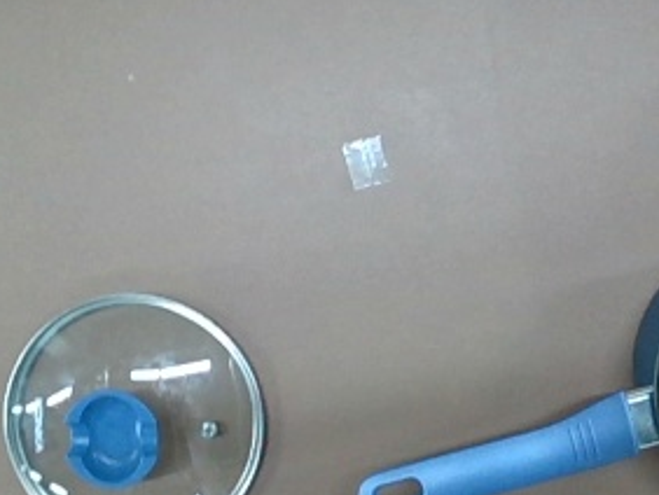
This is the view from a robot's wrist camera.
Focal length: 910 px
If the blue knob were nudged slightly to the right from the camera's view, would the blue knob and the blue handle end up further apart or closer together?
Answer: Closer together.
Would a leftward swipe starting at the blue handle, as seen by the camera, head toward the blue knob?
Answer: Yes.
